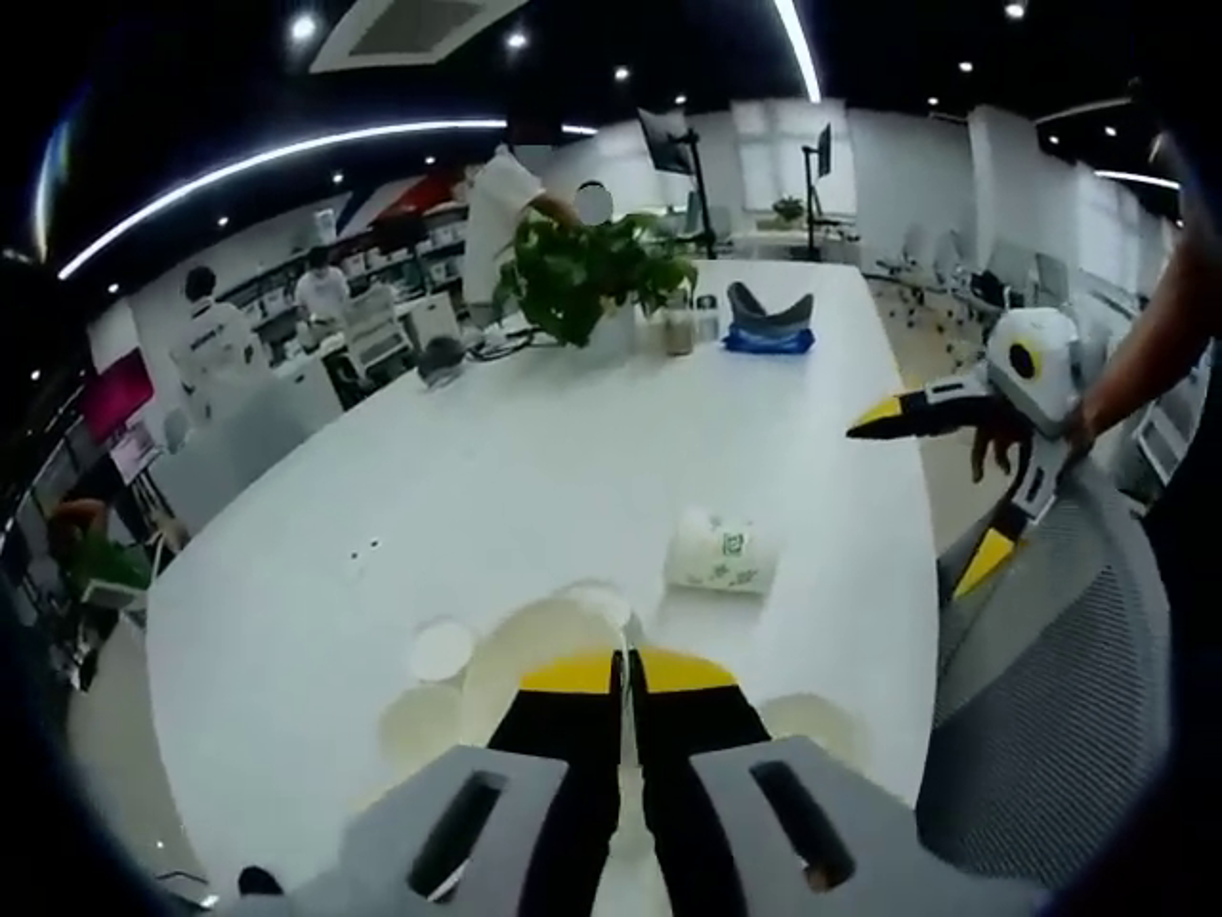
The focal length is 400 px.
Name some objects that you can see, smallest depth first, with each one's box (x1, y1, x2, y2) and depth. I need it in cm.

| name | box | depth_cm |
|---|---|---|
| white round lid | [411, 619, 475, 682] | 22.2 |
| white paper cup | [664, 508, 779, 594] | 29.6 |
| green potted plant | [495, 214, 697, 348] | 63.2 |
| blue and gray object | [724, 283, 815, 355] | 71.5 |
| black computer monitor | [638, 109, 695, 176] | 162.7 |
| black computer monitor | [372, 212, 428, 252] | 312.4 |
| gray mesh office chair | [876, 224, 934, 327] | 313.6 |
| green potted plant | [773, 197, 806, 225] | 339.1 |

